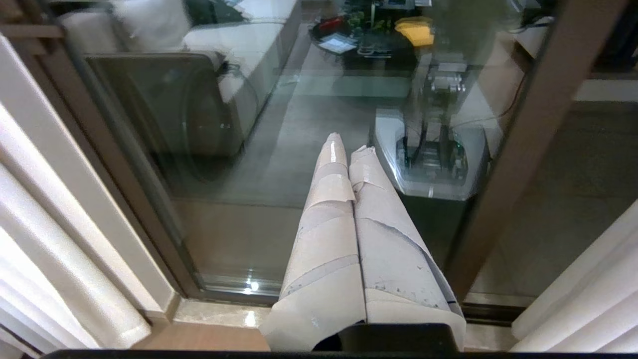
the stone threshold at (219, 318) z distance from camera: 1.126 metres
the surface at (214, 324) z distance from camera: 1.117 metres
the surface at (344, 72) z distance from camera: 0.551 metres
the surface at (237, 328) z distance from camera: 1.101 metres
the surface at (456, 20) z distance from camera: 0.470 metres
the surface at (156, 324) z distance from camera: 1.132 metres
